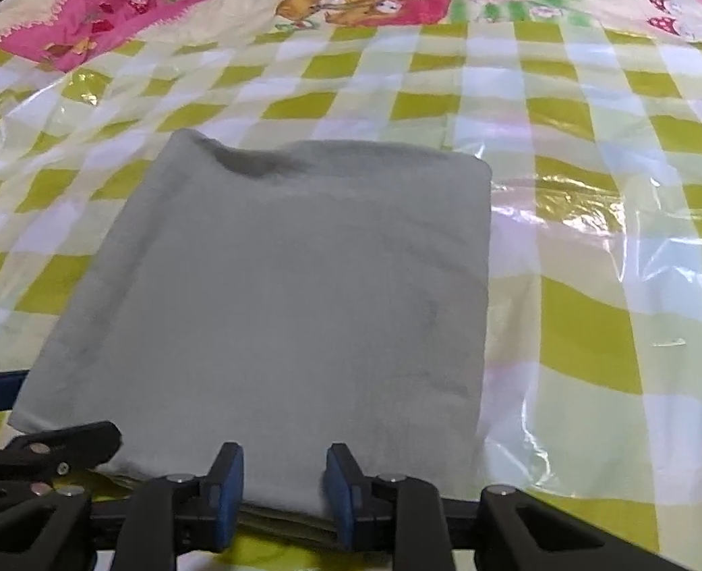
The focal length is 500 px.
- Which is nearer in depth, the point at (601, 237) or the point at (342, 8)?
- the point at (601, 237)
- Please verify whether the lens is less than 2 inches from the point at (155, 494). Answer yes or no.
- no
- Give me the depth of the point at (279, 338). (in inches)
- approx. 8.1 inches
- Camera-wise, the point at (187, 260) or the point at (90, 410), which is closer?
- the point at (90, 410)
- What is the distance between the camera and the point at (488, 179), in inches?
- approx. 10.9 inches
